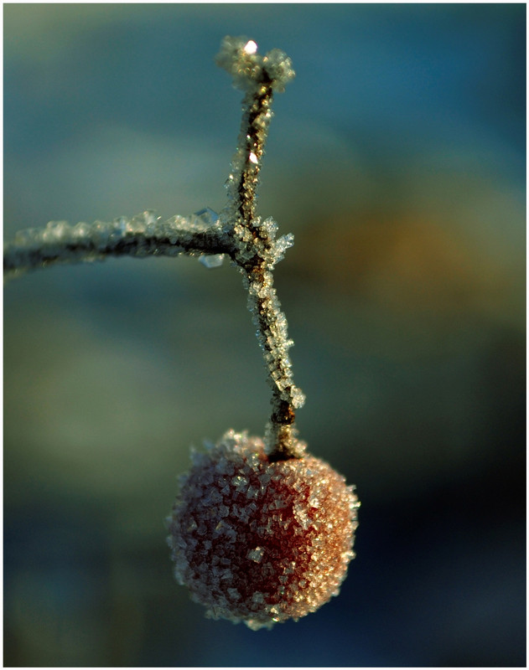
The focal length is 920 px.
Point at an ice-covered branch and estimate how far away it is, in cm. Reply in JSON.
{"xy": [261, 231], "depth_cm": 4.6}
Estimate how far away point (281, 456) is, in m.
0.05
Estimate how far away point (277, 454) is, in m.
0.05
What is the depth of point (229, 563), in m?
0.05
